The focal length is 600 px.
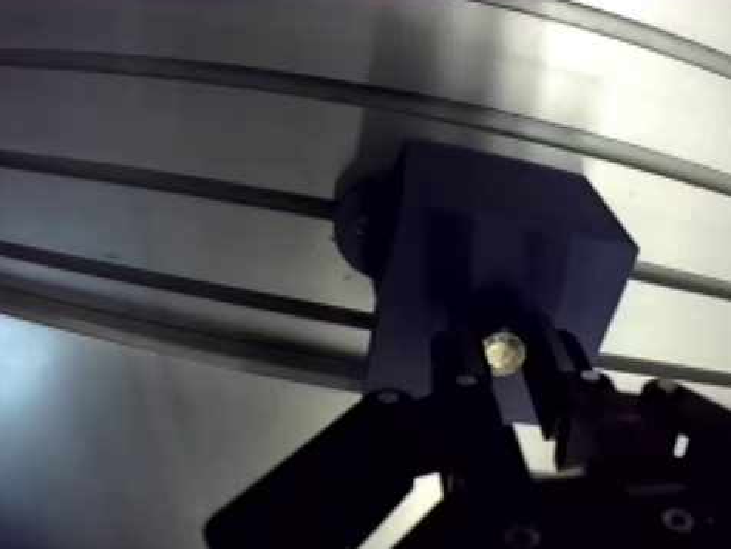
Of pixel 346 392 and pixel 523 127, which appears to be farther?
pixel 346 392

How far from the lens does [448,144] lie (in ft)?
0.76

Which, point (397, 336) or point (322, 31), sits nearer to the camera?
point (397, 336)

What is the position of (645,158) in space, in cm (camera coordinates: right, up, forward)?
(11.8, 5.0, 22.9)

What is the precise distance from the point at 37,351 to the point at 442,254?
0.23 metres

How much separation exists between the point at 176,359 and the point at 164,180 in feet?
0.28

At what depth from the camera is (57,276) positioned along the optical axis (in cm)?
27.5

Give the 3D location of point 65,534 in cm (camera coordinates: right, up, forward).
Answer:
(-22.0, -18.6, 36.0)

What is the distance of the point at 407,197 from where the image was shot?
174 millimetres

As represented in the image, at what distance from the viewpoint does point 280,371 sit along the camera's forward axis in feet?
0.90

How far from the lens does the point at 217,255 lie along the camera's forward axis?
0.26m

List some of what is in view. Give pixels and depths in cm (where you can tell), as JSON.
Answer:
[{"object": "block", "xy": [495, 240], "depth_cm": 16.9}, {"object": "bolt", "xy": [503, 351]}]

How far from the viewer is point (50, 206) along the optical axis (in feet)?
0.84

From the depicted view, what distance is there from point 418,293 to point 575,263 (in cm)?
4.8

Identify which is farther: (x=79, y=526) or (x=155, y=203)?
(x=79, y=526)

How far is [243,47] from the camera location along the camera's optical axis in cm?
21.7

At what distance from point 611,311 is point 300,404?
0.522 feet

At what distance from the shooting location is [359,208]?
0.24 meters
